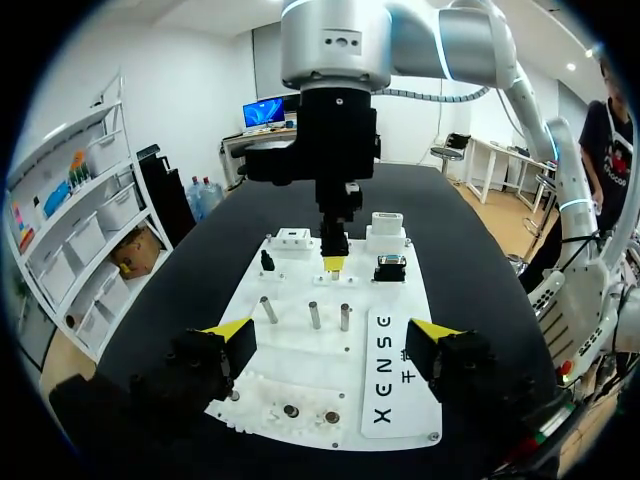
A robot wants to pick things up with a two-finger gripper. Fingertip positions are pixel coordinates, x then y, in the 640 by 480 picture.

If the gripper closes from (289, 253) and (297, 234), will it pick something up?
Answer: Yes

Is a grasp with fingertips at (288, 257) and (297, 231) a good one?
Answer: Yes

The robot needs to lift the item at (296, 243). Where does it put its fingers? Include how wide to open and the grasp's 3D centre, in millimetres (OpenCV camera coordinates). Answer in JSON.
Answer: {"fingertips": [[267, 247], [318, 245]], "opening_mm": 84, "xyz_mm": [-61, 3, 337]}

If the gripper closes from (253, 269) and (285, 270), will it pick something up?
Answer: Yes

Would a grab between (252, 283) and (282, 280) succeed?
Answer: No

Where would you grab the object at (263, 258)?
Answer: [[254, 269], [284, 268]]

